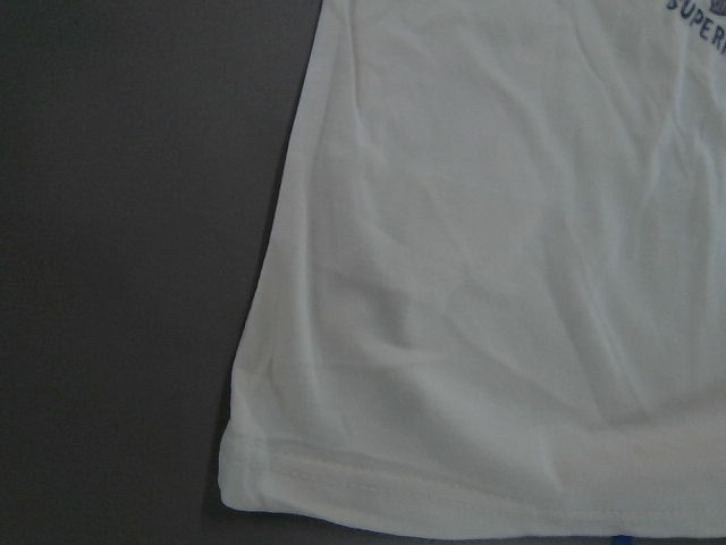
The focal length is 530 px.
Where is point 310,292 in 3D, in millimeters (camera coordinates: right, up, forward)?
(-19, -6, 191)

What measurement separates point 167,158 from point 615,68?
0.188 metres

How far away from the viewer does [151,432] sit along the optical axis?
17.9 cm

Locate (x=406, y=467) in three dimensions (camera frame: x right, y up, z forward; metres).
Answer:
(0.016, -0.071, 0.196)

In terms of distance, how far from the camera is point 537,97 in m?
0.217

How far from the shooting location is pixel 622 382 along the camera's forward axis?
218mm

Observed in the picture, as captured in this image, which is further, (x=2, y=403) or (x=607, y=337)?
(x=607, y=337)

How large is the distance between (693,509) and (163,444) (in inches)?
8.29

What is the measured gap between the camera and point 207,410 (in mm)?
184

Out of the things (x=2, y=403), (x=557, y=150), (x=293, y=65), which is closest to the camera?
(x=2, y=403)

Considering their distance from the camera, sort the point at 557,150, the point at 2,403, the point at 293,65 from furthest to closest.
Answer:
1. the point at 557,150
2. the point at 293,65
3. the point at 2,403

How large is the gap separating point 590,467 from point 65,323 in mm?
201

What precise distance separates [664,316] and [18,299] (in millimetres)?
246

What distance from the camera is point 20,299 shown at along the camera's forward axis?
17.1cm

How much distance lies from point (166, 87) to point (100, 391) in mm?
106

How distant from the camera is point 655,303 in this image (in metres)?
0.224

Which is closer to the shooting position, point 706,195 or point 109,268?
point 109,268

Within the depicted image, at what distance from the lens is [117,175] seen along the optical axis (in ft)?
0.589

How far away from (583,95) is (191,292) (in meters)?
0.177

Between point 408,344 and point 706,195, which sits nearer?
point 408,344

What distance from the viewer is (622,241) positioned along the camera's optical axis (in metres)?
0.223

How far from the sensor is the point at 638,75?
0.229m

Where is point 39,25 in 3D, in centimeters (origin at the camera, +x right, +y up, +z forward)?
(-10.9, 8.4, 17.6)
